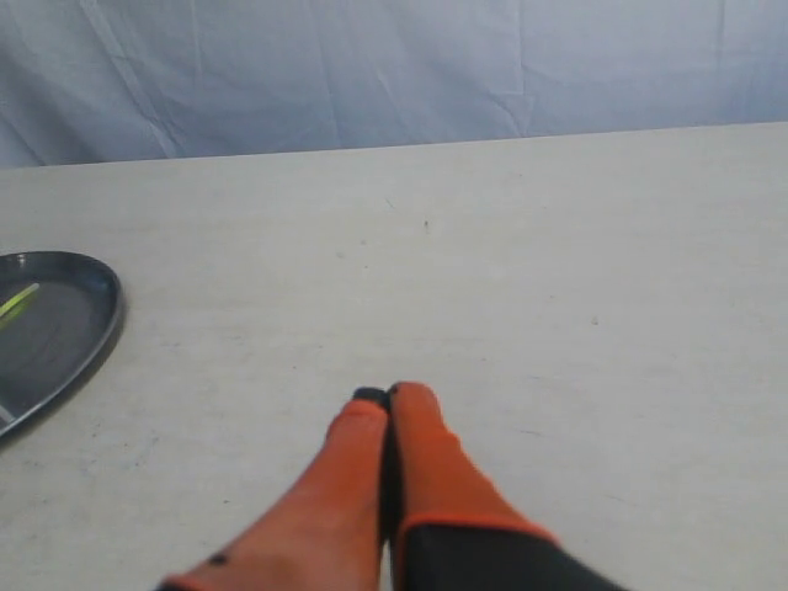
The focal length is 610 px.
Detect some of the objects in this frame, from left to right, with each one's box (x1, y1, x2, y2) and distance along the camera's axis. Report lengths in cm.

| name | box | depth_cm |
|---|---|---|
| light blue fabric curtain | [0, 0, 788, 166] | 83.4 |
| dark gray round tray | [0, 252, 126, 437] | 47.6 |

